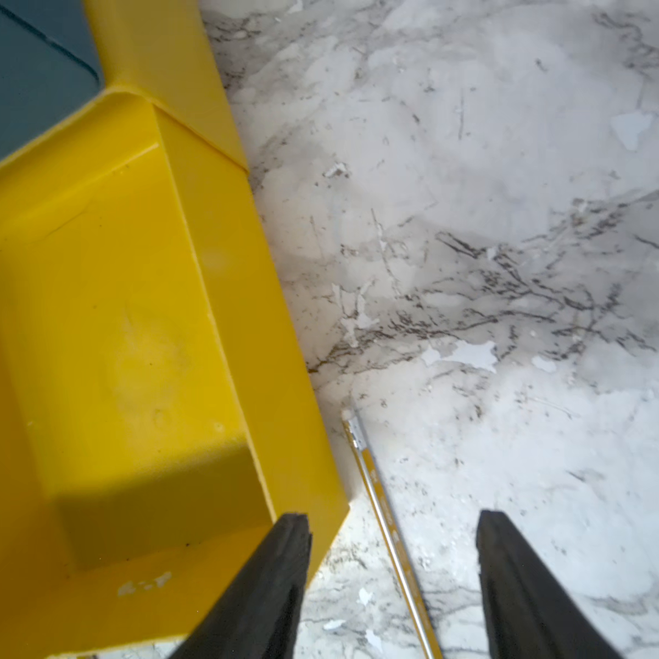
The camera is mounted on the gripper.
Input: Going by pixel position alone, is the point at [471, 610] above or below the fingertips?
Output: below
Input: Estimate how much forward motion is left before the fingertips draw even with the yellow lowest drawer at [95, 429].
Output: 98 millimetres
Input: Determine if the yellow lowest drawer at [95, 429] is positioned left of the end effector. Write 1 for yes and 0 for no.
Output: 1
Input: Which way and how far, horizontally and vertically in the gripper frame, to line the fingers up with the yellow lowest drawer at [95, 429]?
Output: 163 millimetres left / 53 millimetres down
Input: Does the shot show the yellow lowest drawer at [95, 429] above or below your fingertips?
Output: above
